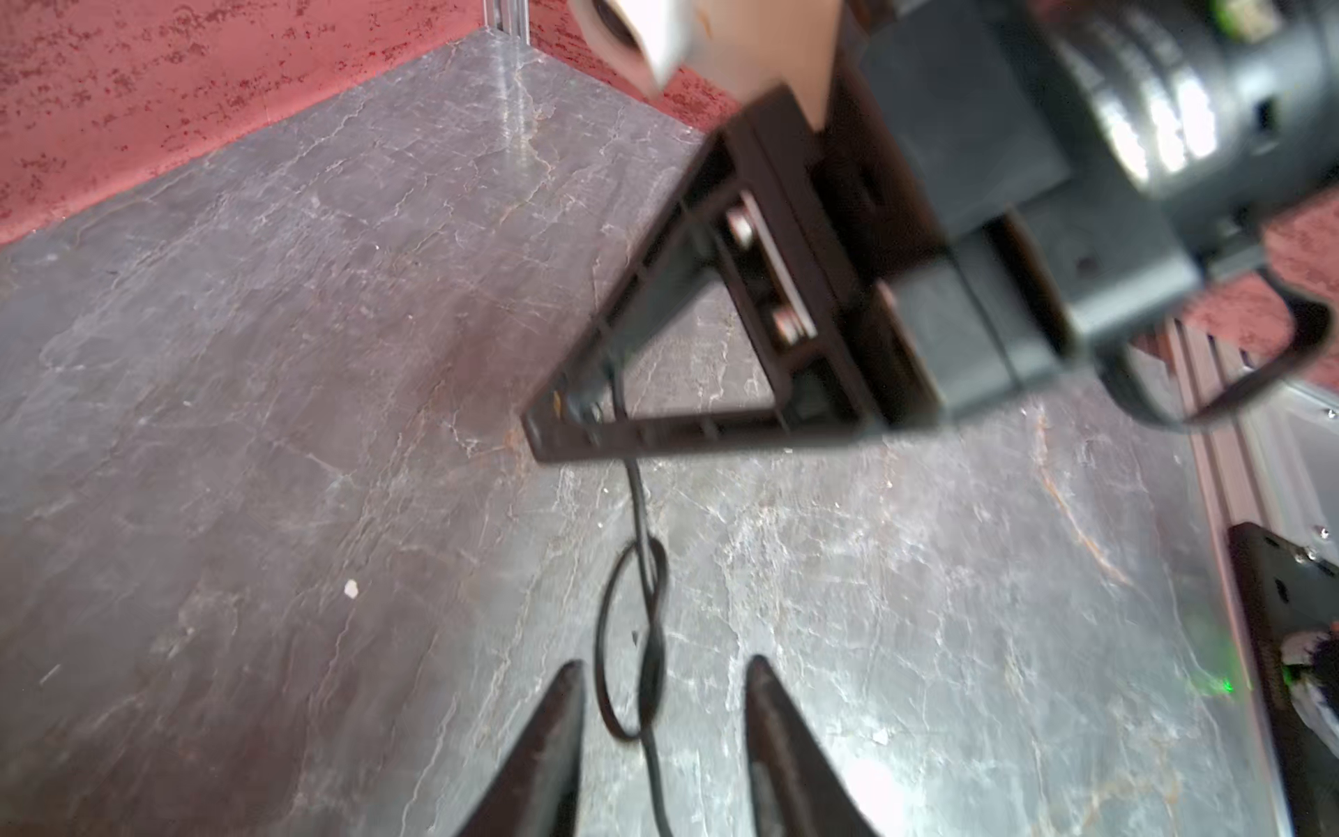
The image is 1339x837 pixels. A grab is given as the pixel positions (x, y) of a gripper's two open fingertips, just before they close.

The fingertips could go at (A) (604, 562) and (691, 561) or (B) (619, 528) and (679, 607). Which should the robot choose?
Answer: A

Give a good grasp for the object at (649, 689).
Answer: [[616, 624], [687, 624]]

